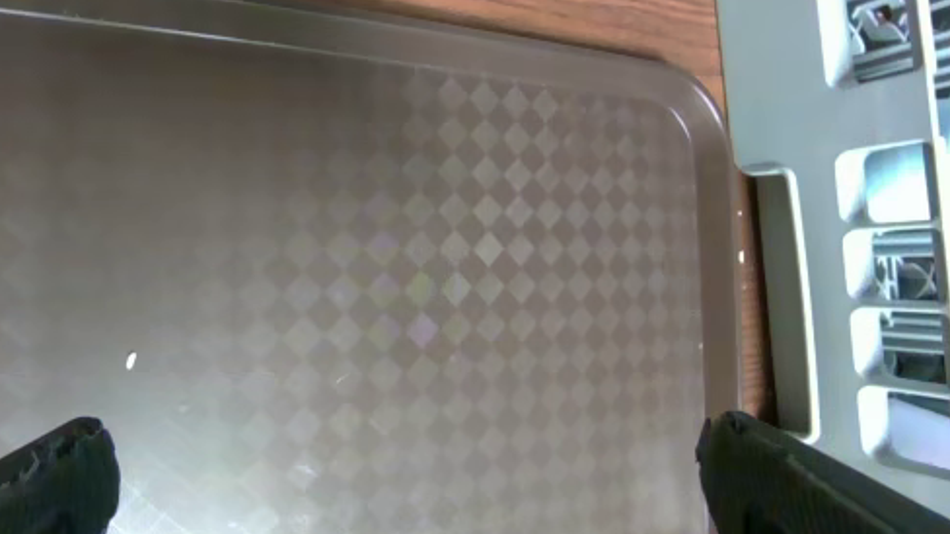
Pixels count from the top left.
To grasp the brown tray @ (x=363, y=217), the jaws have to slide left.
Only counting the approach direction, the brown tray @ (x=363, y=217) is forward of the fingertip plane by 17.5 centimetres.
